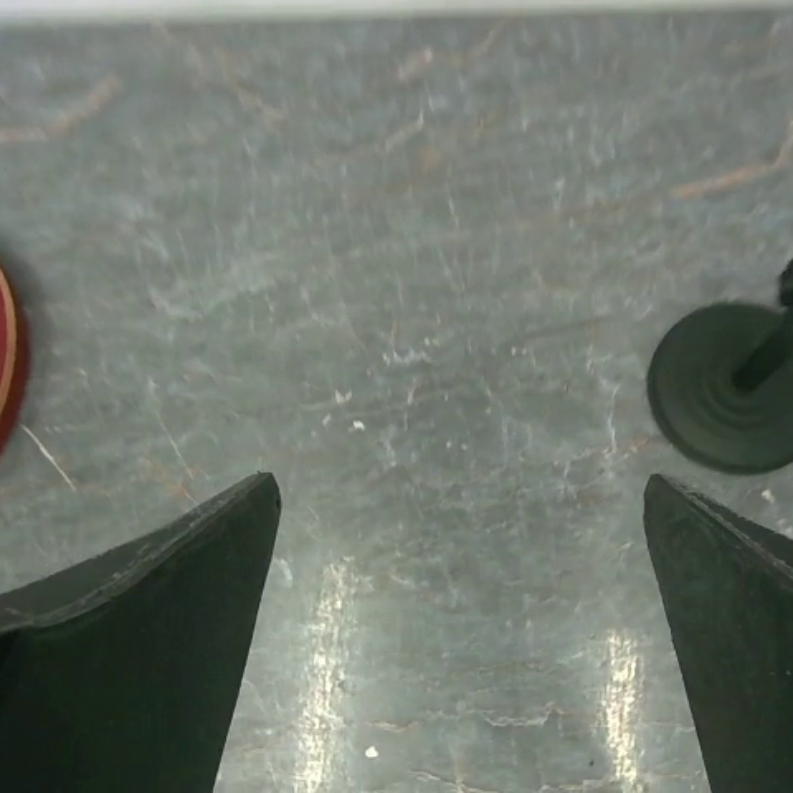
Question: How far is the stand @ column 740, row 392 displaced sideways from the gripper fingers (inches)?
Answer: right by 6.8 inches

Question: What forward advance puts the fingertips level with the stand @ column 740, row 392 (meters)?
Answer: 0.180 meters

